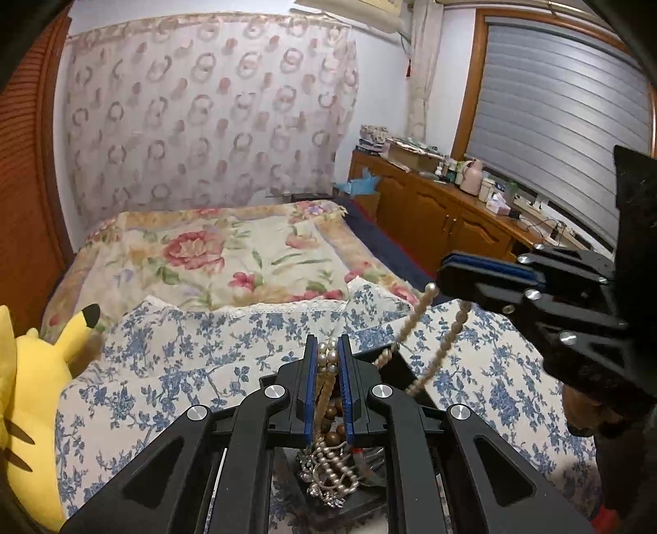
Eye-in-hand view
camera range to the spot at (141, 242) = 0.83 m
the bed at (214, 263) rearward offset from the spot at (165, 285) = 0.14 m
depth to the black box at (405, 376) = 0.21 m
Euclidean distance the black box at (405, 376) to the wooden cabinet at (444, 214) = 1.41 m
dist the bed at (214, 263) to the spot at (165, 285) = 0.20 m
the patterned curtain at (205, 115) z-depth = 1.33 m
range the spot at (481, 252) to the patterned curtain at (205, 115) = 1.96 m
